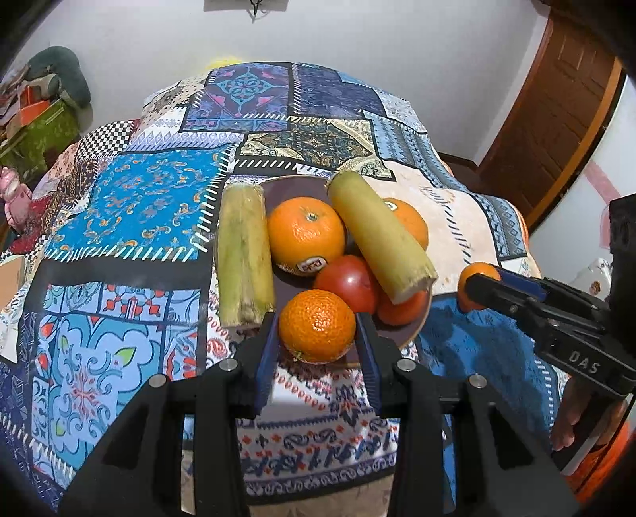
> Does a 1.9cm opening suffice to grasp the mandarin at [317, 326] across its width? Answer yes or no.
no
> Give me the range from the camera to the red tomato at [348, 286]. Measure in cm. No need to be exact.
Estimated at 15cm.
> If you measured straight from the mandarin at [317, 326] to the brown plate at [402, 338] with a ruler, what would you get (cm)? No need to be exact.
Around 10cm, point to point.
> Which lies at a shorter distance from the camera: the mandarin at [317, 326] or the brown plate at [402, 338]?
I'd say the mandarin.
